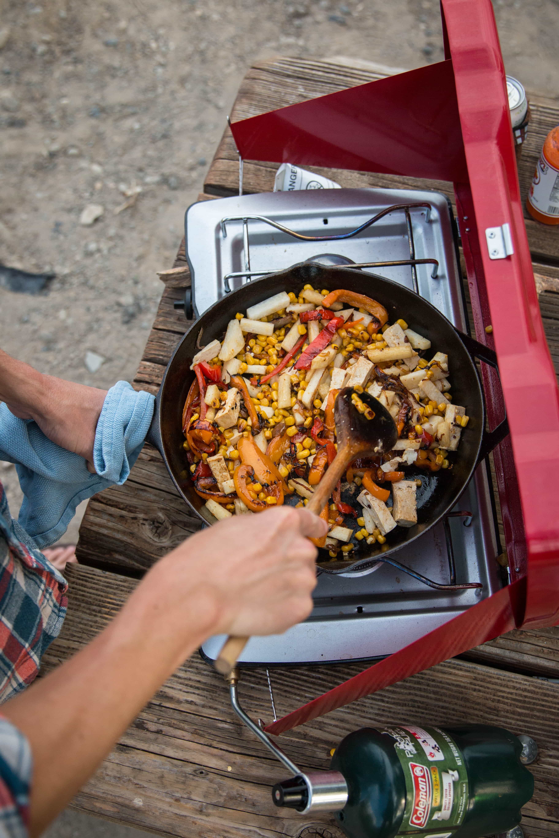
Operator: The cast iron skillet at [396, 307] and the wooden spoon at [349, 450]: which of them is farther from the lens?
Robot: The cast iron skillet.
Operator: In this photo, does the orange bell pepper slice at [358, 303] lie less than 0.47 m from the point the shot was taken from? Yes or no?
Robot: No.
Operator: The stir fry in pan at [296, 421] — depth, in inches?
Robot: About 26.5 in.
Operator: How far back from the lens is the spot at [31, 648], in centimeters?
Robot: About 60.6 cm.
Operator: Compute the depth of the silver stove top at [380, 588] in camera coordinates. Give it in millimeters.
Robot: About 648 mm.
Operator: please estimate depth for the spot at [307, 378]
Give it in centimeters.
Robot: About 68.7 cm.
